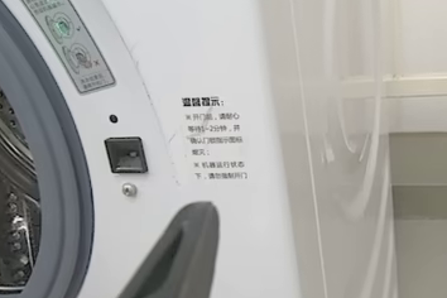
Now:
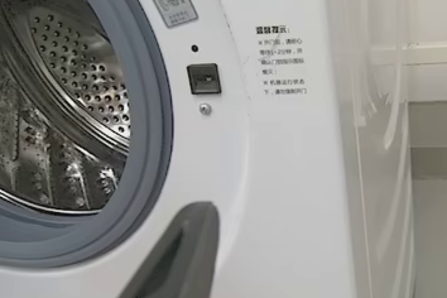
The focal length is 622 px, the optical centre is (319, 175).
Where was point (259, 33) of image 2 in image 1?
[186, 106]
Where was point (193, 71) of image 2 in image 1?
[113, 145]
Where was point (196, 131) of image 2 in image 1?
[119, 216]
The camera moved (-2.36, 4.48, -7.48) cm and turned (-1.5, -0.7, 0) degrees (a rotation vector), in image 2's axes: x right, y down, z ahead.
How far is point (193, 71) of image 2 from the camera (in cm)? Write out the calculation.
Match in image 1: (113, 145)
Lens distortion: small
Corrected for the turn = (113, 145) rotated by (1.5, 0.7, 0) degrees = (121, 129)
Disparity in x = 121 − 193 = -72 px
Pixels from centre = 121 − 319 = -198 px
Depth = (focal length × move right − pixels from centre × move ahead) / disparity = (622 × (-2.36) − (-198) × (-7.48)) / (-72) = (-1467.92 − 1481.04) / (-72) = -2948.96 / (-72) = 41.0 cm
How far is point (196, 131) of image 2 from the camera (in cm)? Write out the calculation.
Match in image 1: (119, 216)
Lens distortion: small
Corrected for the turn = (119, 216) rotated by (1.5, 0.7, 0) degrees = (128, 200)
Disparity in y = 200 − 131 = 69 px
Pixels from centre = 200 − 175 = 25 px
Depth = (focal length × move down − pixels from centre × move ahead) / disparity = (622 × 4.48 − 25 × (-7.48)) / 69 = (2786.56 − (-187)) / 69 = 2973.56 / 69 = 43.1 cm
